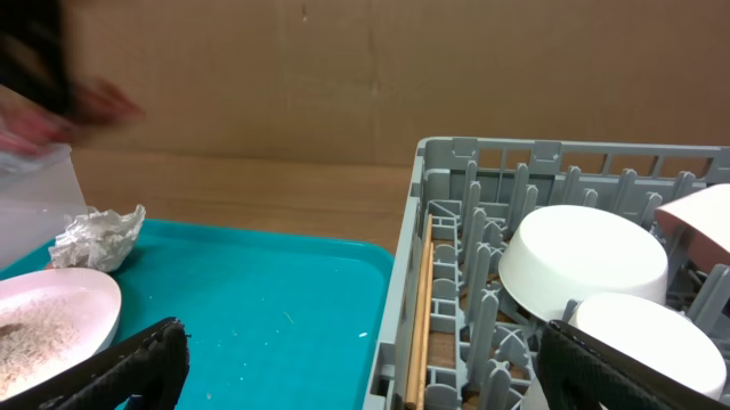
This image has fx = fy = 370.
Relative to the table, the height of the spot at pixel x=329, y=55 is 17.7 cm.
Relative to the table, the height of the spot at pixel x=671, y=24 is 20.9 cm.
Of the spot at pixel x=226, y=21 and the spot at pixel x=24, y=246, the spot at pixel x=226, y=21 is higher.
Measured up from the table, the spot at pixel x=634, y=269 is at 9.2 cm.
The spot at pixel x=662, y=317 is 11.7 cm above the table.
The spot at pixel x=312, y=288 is 0.0 cm above the table.
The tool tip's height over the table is 17.8 cm.
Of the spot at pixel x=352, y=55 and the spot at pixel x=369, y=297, the spot at pixel x=369, y=297 is lower.
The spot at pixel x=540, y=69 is 15.6 cm above the table.
